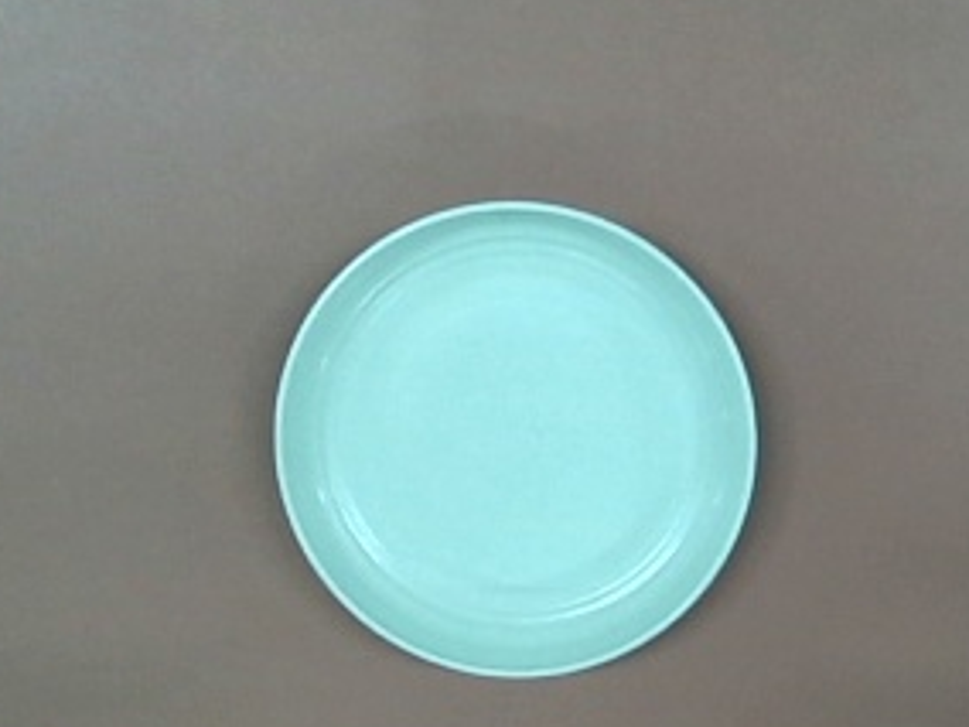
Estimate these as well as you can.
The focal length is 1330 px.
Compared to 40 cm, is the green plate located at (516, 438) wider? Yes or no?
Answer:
No.
